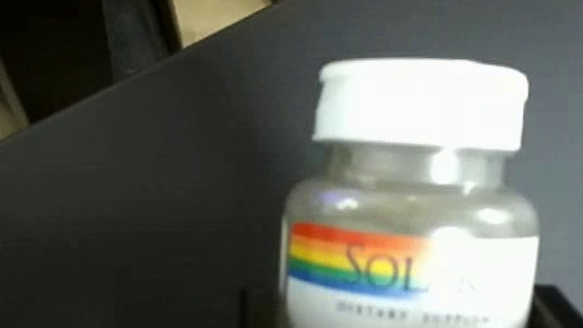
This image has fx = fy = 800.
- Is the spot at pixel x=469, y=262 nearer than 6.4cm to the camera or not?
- no
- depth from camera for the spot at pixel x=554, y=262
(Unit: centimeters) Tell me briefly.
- The spot at pixel x=554, y=262 is at a depth of 27.8cm.
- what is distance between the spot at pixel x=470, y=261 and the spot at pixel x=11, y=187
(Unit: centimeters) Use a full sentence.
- The segment joining the spot at pixel x=470, y=261 and the spot at pixel x=11, y=187 has a length of 16.9cm.
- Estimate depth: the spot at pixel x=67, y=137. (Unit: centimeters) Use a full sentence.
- Relative to the camera, the spot at pixel x=67, y=137 sits at a depth of 26.4cm.
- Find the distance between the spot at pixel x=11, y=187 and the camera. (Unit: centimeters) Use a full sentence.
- The camera is separated from the spot at pixel x=11, y=187 by 25.6cm.
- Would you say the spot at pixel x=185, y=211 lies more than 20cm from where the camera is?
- yes
